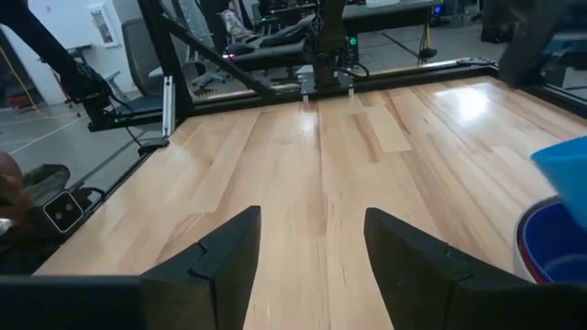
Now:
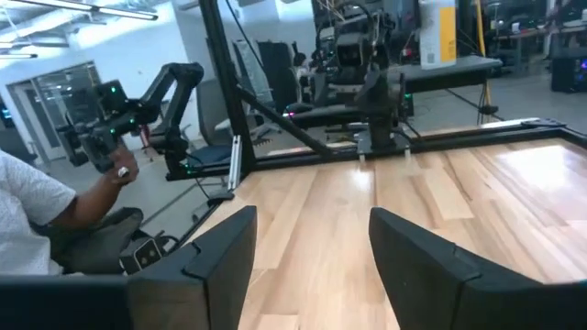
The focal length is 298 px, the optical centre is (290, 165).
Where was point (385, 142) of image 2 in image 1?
[329, 82]
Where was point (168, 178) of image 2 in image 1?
[91, 128]
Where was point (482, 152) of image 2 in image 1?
[421, 90]
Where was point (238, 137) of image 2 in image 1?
[169, 78]
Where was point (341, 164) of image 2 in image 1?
[284, 105]
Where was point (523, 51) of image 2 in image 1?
[459, 1]
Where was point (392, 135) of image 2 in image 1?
[336, 74]
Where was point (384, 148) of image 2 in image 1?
[328, 87]
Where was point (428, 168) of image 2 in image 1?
[371, 106]
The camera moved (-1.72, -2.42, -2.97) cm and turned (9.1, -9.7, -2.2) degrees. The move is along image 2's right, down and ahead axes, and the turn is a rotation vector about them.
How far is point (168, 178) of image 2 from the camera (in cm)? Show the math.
Match in image 1: (91, 128)
Lens distortion: small
Corrected for the turn = (91, 128) rotated by (-9.1, 9.7, 2.2) degrees = (159, 171)
Shift in x = 159 − 168 = -9 px, too small to triangulate
Estimated depth ≈ 90.9 cm
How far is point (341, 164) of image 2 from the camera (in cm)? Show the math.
Match in image 1: (284, 105)
Lens distortion: small
Corrected for the turn = (284, 105) rotated by (-9.1, 9.7, 2.2) degrees = (336, 154)
Shift in y = 154 − 164 = -10 px
Pixels from centre = 154 − 165 = -11 px
Depth = (focal length × move down − pixels from centre × move ahead) / shift = (298 × (-2.42) − (-11) × (-2.97)) / (-10) = (-721.16 − 32.67) / (-10) = -753.83 / (-10) = 75.4 cm
